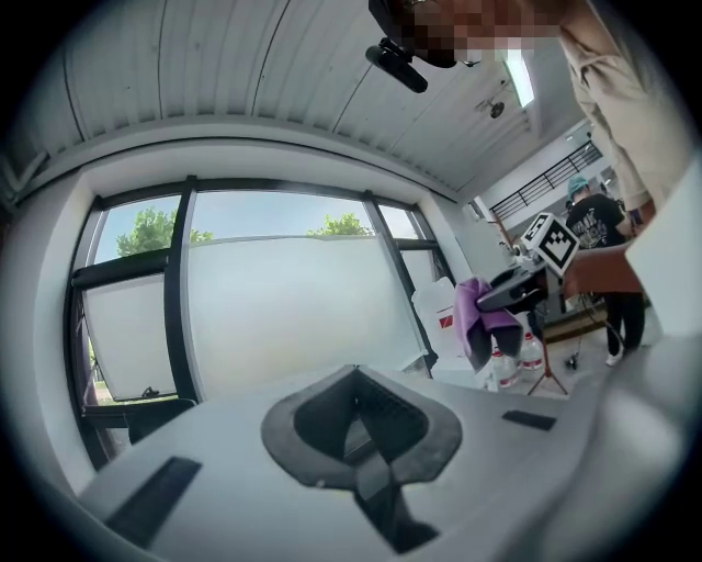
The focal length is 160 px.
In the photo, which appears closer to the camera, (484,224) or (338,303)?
(338,303)

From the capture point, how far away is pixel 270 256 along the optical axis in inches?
42.95

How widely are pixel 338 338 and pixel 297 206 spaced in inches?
46.28

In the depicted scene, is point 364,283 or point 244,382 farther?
point 364,283

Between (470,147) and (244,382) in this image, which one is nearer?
(244,382)

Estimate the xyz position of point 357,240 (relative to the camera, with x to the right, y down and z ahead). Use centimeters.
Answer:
(4.2, -37.5, 155.7)

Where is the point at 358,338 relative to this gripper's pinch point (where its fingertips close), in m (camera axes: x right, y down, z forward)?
(0.033, 0.391, 1.092)

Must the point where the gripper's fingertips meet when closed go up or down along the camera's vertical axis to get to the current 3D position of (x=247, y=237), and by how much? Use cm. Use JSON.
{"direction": "up", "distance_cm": 35.5}

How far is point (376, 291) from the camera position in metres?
1.452

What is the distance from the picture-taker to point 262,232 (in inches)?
44.54

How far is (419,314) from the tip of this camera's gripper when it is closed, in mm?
1005

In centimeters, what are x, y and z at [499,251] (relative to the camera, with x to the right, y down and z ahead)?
(173.6, -33.1, 155.5)

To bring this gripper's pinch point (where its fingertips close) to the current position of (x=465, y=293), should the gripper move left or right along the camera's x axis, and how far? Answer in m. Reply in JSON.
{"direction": "right", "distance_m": 0.186}

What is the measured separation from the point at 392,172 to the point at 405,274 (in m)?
1.251

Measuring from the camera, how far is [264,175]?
1.189 meters

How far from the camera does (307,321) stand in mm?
1067

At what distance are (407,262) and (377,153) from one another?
128.8 cm

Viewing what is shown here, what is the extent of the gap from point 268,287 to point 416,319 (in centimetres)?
132.1

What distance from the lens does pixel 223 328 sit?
0.793 meters

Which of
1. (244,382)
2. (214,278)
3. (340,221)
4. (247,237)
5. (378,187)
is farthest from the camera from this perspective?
(378,187)

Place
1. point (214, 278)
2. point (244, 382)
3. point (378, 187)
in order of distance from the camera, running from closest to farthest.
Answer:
point (244, 382)
point (214, 278)
point (378, 187)

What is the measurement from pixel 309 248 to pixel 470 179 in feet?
11.138

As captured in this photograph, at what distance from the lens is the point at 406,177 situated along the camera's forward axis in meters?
1.909

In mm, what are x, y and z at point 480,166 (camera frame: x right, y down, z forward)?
(2307, -2047, 2163)

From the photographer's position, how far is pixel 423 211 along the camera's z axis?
90.36 inches

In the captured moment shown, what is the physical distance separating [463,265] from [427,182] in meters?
1.317

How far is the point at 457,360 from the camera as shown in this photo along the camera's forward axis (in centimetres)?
82.5
